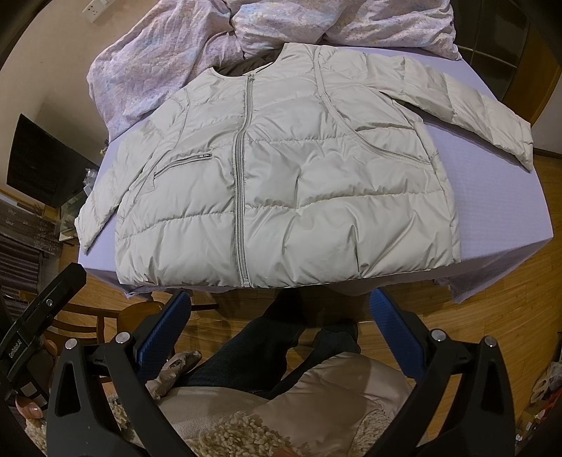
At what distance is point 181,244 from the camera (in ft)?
0.881

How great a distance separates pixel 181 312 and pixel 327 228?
0.173 m

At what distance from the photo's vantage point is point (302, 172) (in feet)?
0.896

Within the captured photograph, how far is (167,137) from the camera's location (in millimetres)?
393

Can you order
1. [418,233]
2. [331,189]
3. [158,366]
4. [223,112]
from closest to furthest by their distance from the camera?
[158,366] → [418,233] → [331,189] → [223,112]

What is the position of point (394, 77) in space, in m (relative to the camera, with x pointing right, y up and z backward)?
(0.205, 0.269, -0.276)

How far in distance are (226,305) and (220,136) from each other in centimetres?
91.5

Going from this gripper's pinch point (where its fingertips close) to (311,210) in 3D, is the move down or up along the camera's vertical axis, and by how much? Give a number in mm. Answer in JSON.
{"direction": "up", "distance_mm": 57}

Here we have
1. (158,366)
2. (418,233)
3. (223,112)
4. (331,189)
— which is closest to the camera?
(158,366)

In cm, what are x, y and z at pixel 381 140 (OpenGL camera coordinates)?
(14.0, 12.0, -25.6)

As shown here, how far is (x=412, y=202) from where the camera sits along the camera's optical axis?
22.4 cm

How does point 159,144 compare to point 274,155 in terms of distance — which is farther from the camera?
point 159,144

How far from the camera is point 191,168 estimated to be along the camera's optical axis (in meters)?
0.297

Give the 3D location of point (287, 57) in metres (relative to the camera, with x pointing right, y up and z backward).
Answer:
(0.017, 0.387, -0.379)

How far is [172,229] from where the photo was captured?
0.916ft

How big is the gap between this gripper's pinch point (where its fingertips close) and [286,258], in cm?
10.7

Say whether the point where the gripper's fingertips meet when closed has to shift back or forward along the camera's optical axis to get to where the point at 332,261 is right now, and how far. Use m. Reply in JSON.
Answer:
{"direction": "forward", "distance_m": 0.092}

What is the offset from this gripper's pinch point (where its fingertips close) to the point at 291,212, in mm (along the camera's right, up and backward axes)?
(13, 55, -126)

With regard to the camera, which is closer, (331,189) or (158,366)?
(158,366)

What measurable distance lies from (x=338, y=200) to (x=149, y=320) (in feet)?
0.725

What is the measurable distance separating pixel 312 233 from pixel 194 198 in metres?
0.168

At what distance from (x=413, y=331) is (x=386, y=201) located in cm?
19.2

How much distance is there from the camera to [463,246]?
0.718ft

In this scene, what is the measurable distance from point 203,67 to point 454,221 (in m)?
0.637

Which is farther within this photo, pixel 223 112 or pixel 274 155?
pixel 223 112

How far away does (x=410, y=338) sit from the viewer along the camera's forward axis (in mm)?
66

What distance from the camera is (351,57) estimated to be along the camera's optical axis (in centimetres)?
33.8
